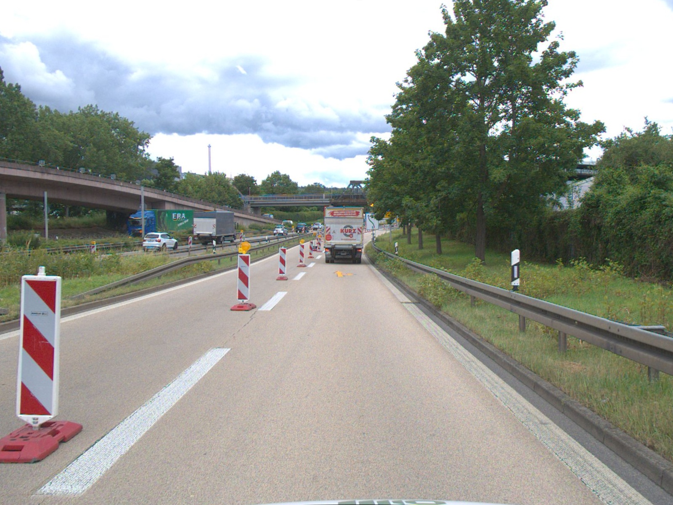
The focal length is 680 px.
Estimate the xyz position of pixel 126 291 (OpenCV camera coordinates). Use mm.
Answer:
(-5862, 1034, 19141)

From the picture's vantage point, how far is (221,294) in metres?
20.7

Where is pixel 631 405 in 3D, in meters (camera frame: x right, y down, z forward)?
(2.47, 1.22, 5.62)

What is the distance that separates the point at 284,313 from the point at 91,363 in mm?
6911

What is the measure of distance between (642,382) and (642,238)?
1624 cm

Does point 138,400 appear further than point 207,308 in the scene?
No

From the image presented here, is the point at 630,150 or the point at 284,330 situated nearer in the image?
the point at 284,330

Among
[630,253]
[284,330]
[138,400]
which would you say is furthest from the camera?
[630,253]

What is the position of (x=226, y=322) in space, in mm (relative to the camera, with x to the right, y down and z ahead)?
(-2185, 1340, 13639)

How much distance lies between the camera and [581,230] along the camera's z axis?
26.4 m

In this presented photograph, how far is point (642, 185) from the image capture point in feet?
68.5

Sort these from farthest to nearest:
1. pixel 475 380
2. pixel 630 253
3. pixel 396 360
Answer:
pixel 630 253 > pixel 396 360 > pixel 475 380

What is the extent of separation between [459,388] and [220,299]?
40.1ft

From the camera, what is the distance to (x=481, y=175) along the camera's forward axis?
101 ft

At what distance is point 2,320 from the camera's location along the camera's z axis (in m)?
12.3

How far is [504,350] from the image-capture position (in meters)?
9.47

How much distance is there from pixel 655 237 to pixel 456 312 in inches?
376

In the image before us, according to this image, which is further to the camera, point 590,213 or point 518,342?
point 590,213

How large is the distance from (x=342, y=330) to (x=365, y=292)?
9.41 m

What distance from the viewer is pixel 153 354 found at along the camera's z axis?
9713 millimetres

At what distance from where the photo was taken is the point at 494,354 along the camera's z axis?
9713 millimetres

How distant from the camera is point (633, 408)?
5554 mm

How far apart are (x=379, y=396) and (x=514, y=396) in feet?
4.67
